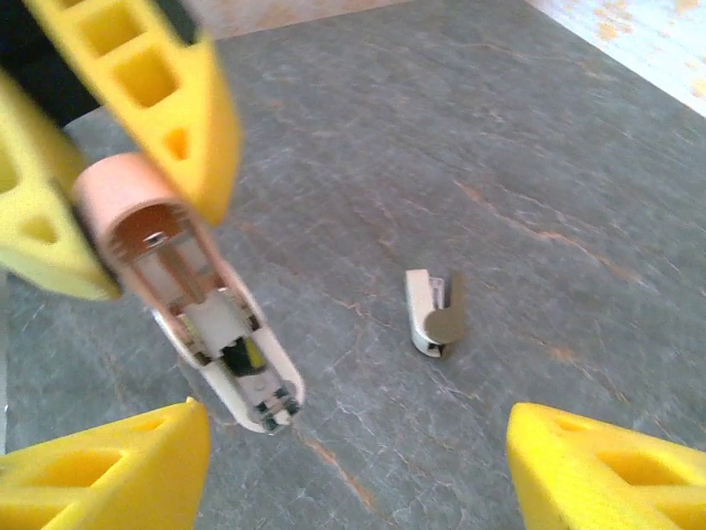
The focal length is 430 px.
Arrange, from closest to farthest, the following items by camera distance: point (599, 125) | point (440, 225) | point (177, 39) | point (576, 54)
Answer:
point (177, 39)
point (440, 225)
point (599, 125)
point (576, 54)

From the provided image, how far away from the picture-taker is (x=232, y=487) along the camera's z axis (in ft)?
0.833

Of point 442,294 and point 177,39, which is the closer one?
point 177,39

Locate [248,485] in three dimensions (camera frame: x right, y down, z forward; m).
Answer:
(-0.065, 0.133, 0.255)

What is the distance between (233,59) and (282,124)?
0.501ft

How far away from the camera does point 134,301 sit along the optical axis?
32.7cm

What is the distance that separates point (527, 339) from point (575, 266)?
8.6 cm

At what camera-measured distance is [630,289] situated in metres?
0.341

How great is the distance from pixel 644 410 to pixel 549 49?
47.6 centimetres

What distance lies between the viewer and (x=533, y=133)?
459mm

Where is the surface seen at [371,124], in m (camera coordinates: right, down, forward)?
(0.015, -0.147, 0.462)

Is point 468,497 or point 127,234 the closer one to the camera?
point 127,234

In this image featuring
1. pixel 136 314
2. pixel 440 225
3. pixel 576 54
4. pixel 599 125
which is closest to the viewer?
pixel 136 314

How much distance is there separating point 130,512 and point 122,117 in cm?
7.2

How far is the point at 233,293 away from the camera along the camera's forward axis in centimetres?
13.5

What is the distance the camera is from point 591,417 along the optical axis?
0.923 ft

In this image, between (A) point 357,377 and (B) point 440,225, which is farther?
(B) point 440,225

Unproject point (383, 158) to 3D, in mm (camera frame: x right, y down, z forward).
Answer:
(26, -102, 429)

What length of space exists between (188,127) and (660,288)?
38.0 centimetres

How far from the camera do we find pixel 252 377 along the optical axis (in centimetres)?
15.3

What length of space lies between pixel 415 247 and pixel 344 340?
0.339ft

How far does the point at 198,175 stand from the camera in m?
0.089

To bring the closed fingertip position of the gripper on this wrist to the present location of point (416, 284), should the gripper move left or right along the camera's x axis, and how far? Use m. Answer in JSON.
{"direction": "right", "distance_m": 0.043}

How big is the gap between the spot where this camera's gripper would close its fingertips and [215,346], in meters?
0.065

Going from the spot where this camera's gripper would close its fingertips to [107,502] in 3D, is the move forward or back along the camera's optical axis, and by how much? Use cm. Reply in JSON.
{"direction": "back", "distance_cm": 3.6}

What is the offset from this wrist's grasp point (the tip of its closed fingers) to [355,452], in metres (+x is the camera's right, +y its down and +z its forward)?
(-0.001, 0.083, 0.174)

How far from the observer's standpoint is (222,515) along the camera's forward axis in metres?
0.245
